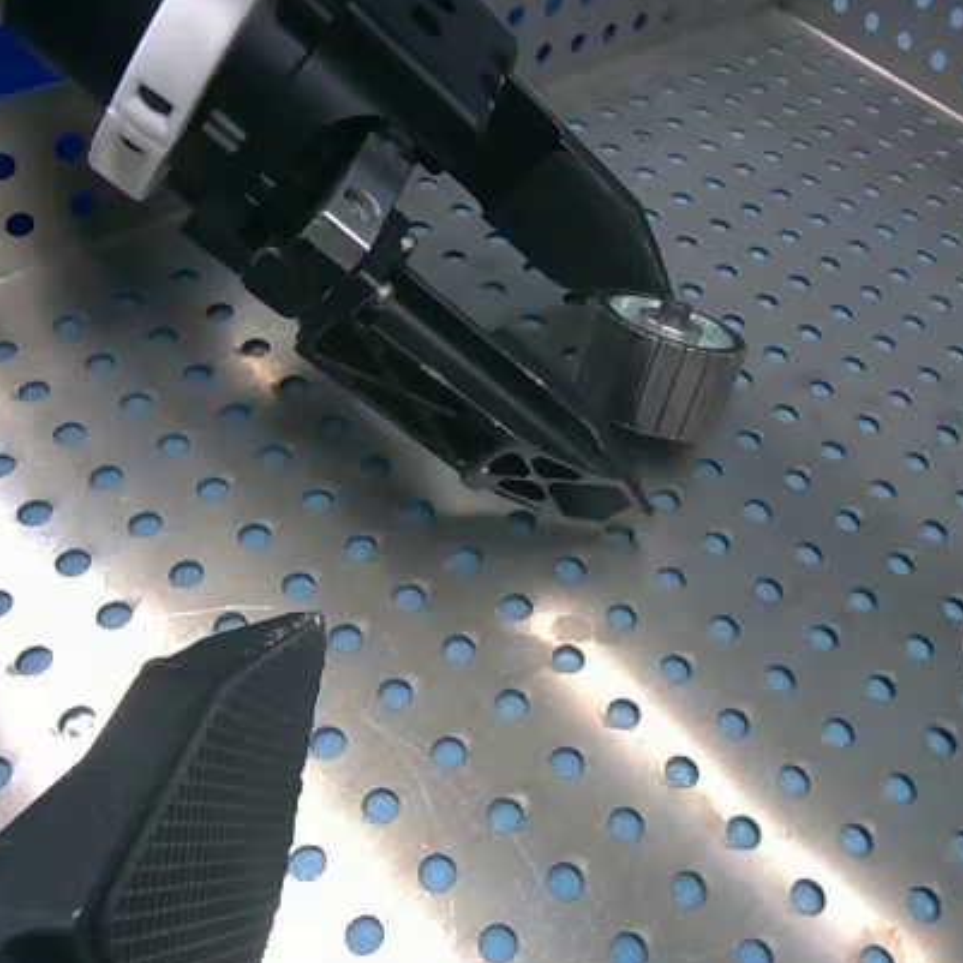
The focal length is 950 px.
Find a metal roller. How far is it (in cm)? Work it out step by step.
Pixel: (661, 366)
Edges: (586, 343), (727, 390)
Size in the image = √((727 − 586)² + (390 − 343)²) = 149 px
True size ≈ 3.4 cm
Depth = focal length × true size ÷ size in the image = 950 × 3.4 ÷ 149 = 21.7 cm
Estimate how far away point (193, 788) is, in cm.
6.9
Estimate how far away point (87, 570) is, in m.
0.189
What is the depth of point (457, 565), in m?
0.204
